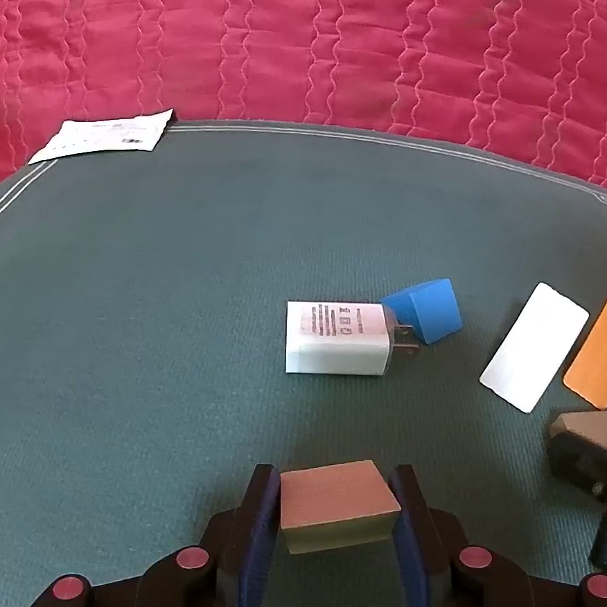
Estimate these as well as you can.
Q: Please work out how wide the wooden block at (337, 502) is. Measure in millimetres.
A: 29 mm
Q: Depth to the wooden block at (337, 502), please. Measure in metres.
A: 0.104 m
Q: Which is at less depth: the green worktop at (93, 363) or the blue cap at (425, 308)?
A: The green worktop
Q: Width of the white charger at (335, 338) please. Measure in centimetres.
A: 3.1 cm
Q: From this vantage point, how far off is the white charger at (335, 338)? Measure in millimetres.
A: 171 mm
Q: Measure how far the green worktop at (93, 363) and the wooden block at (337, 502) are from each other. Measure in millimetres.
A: 135 mm
